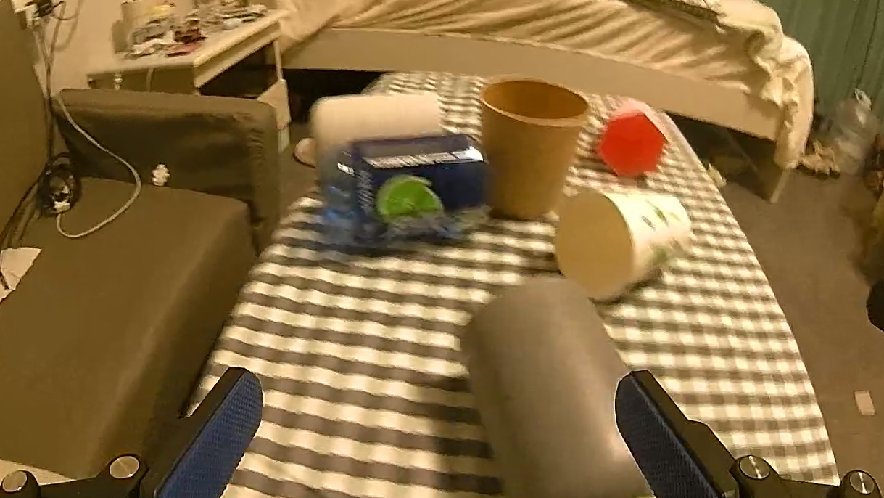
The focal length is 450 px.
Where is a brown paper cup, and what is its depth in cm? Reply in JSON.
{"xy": [536, 132], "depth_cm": 28.5}
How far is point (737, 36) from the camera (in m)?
1.028
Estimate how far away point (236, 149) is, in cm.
67.1
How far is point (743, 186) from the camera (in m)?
1.428
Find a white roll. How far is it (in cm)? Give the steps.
Location: (339, 119)
Opposite edges: (314, 138), (437, 96)
Size in the image = sqrt((437 - 314)^2 + (138 - 96)^2) = 130 px
Physical size ≈ 10.2 cm
Depth = focal length * physical size / size in the image = 450 * 10.2 / 130 = 35.3 cm
